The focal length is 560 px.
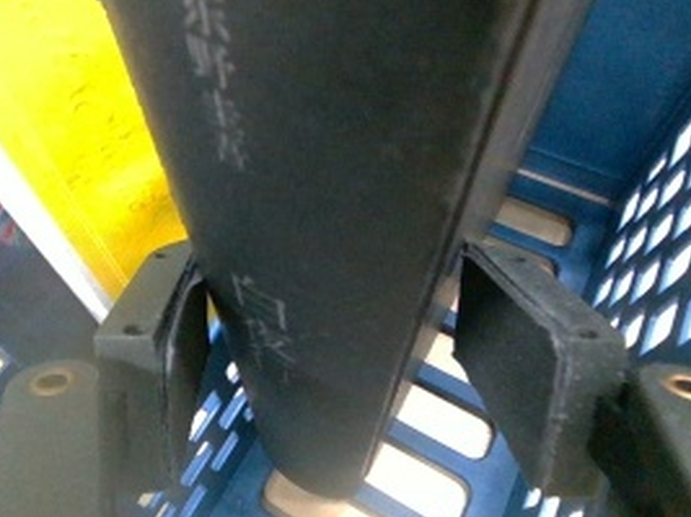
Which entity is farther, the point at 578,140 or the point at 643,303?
the point at 578,140

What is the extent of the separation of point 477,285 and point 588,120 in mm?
172

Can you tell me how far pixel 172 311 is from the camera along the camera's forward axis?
0.256ft

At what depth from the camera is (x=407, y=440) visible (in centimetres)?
19.3

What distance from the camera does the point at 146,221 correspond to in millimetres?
141

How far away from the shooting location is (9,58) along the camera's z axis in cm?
9.2

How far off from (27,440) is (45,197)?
7.3 centimetres

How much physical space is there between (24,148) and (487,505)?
0.166 metres

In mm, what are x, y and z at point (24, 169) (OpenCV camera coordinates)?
(-64, -18, 105)

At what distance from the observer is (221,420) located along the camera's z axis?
0.153 m

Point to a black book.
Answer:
(332, 133)

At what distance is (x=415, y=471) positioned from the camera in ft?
0.620

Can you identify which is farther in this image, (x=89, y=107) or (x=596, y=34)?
(x=596, y=34)

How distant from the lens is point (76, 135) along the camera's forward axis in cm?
11.1

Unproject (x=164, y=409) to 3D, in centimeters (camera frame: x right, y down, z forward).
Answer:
(-2.4, 2.0, 7.1)

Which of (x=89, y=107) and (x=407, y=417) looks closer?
(x=89, y=107)

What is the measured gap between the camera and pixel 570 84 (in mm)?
226

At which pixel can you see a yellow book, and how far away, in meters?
(47, 96), 0.102 meters
